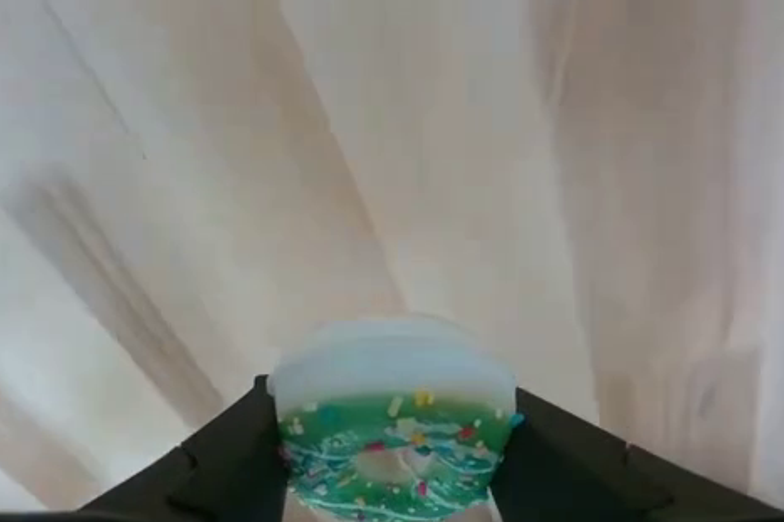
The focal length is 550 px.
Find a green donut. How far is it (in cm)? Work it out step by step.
Position in the image: (449, 432)
Opposite edges: (289, 465), (501, 452)
Size in pixels = √((501 − 289)² + (465 − 452)²) = 212 px
Real size ≈ 3.4 cm
Distance = focal length × real size / size in pixels = 550 × 3.4 / 212 = 8.8 cm
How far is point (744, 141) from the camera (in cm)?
11.2
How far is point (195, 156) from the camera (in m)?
0.12
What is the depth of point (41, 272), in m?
0.15
